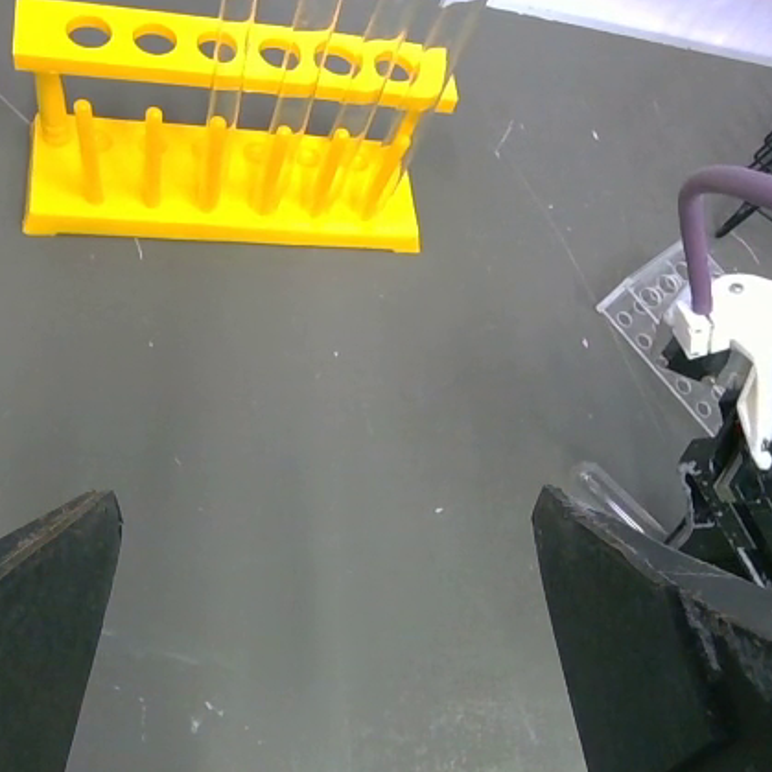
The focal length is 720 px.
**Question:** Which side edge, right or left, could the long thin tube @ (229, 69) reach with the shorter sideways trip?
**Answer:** left

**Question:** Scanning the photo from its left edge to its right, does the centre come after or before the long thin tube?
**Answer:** after

